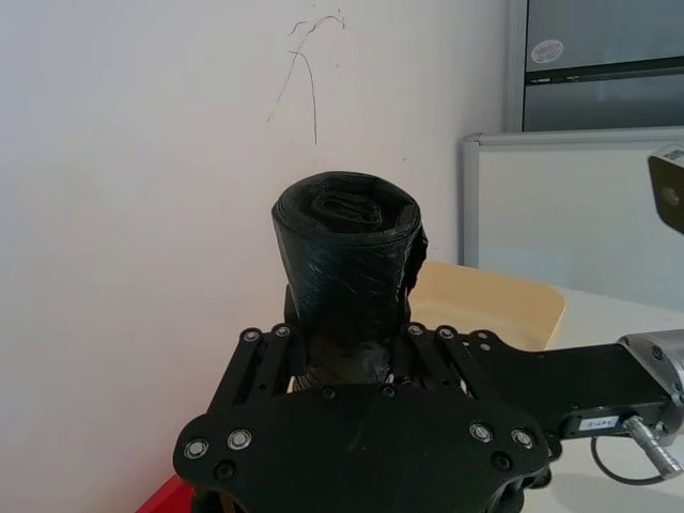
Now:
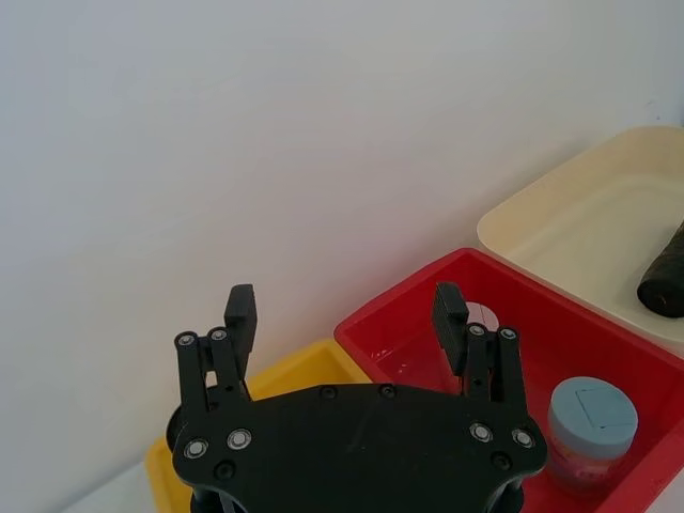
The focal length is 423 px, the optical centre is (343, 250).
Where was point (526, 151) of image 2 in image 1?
hidden
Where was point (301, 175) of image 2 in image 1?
[87, 354]
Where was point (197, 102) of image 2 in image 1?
out of view
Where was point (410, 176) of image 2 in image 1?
[216, 334]
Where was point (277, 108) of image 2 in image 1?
[53, 292]
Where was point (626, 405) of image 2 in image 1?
out of view
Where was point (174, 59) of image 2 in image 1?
out of view
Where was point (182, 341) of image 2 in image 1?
on the gripper
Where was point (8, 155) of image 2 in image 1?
out of view
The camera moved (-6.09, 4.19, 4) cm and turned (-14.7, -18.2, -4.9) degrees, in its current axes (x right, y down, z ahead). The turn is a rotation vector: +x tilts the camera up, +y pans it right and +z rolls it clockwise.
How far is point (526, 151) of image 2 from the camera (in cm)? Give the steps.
Match in image 1: hidden, so can't triangulate
Depth ≈ 53.8 cm
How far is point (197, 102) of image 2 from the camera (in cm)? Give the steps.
Match in image 1: out of view, so can't triangulate
Depth ≈ 31.3 cm
